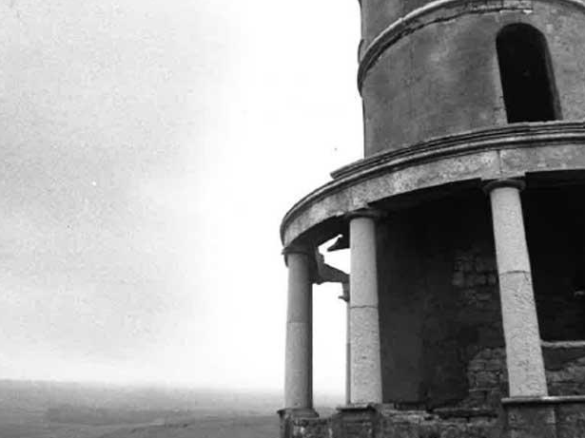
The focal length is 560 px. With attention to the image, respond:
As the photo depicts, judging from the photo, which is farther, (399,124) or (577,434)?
(399,124)

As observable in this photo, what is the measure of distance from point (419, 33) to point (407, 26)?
42cm

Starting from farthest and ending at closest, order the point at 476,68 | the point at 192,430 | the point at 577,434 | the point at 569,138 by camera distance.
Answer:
1. the point at 192,430
2. the point at 476,68
3. the point at 569,138
4. the point at 577,434

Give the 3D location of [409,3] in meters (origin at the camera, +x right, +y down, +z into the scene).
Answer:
(2.63, -4.83, 12.40)

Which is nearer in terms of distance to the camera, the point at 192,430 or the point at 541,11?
the point at 541,11

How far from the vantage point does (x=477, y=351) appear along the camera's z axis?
9.38m

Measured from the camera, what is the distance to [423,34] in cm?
1186

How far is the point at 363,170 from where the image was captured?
973 cm

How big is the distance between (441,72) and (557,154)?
3701 millimetres

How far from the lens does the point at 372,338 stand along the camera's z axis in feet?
29.8

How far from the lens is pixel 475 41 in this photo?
11.3 metres

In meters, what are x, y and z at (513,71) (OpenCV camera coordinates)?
(5.33, -3.56, 13.34)

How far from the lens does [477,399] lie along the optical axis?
9.11 metres

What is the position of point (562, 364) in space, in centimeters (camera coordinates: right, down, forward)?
(428, 229, 885)

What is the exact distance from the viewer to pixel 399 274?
11.1 m

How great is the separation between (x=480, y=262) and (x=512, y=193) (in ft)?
6.14

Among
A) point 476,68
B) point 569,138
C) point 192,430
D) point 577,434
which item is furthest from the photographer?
point 192,430

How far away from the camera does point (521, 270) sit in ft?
26.5

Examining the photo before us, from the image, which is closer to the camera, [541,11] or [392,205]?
[392,205]

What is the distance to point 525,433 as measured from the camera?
23.9 feet

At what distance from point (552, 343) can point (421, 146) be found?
3717 millimetres

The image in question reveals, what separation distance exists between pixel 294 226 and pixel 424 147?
3.52 metres

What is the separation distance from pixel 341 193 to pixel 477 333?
3.34 meters
